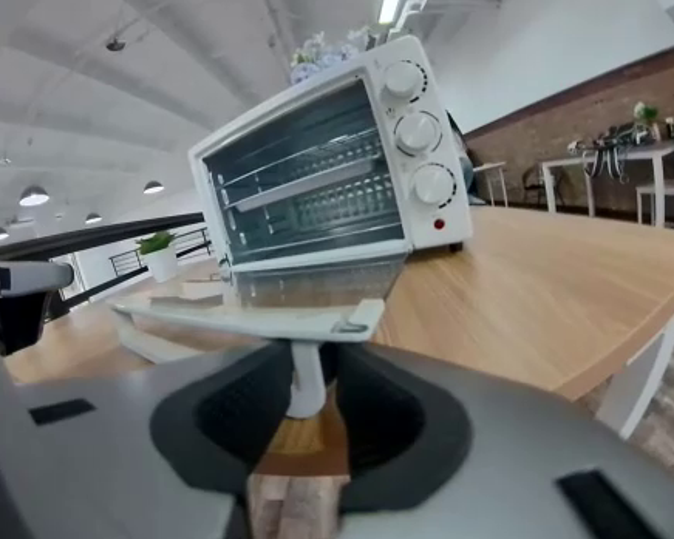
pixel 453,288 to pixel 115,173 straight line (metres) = 8.541
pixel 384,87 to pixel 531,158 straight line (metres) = 3.920
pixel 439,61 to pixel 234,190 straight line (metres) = 5.441
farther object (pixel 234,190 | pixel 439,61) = pixel 439,61
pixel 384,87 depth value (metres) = 0.212
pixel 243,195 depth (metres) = 0.384
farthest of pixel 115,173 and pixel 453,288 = pixel 115,173
